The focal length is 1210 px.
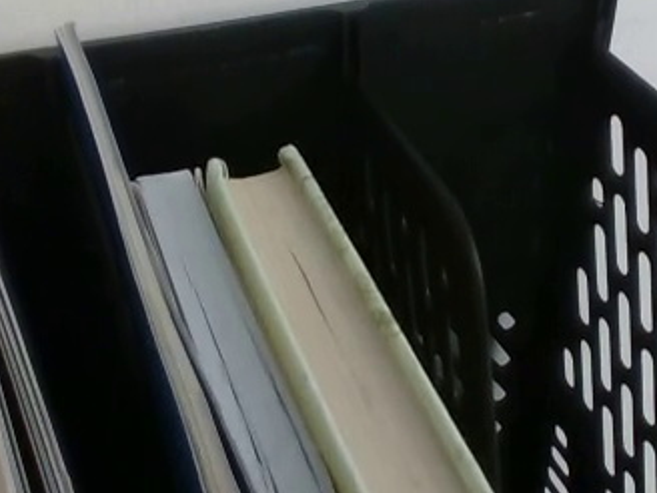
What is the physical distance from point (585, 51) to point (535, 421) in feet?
0.54

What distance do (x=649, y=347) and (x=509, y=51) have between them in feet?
0.36

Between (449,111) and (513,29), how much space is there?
1.29 inches

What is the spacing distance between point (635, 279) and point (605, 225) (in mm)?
23

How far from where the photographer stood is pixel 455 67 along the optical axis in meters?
0.39

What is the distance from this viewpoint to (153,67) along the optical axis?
1.176 feet

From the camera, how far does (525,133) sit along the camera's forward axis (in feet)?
1.34

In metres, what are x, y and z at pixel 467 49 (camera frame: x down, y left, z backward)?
(-0.062, -0.044, -0.384)

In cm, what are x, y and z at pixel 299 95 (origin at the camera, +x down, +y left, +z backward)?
(-4.7, 0.9, -37.7)

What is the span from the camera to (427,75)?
0.38 metres

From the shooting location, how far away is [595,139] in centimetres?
40.9

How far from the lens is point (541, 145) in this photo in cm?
41.5

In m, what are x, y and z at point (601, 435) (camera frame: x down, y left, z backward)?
(0.072, -0.104, -0.459)

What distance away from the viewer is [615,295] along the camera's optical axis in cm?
42.4

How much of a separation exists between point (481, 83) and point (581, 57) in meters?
0.04

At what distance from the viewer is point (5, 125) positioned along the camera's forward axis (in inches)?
14.23

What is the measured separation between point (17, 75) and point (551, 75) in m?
0.17

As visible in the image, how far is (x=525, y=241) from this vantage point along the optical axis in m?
0.44
